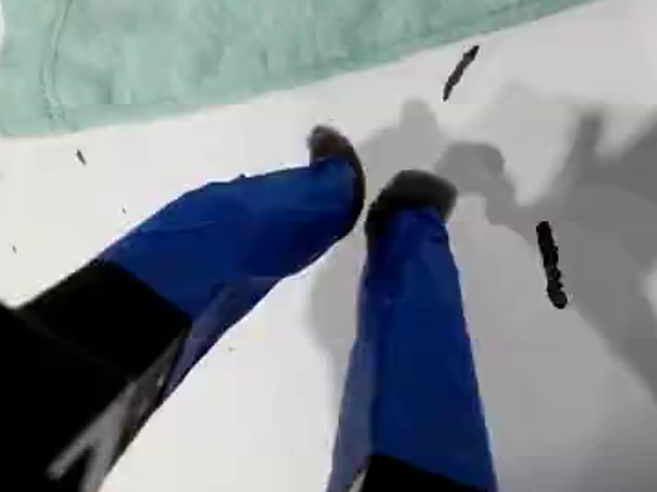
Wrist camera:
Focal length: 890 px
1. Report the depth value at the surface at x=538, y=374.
187 mm.
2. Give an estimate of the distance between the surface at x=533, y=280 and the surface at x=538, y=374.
20 mm.
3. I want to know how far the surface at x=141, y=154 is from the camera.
233 mm.
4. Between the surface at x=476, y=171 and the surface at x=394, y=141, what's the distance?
20 mm.
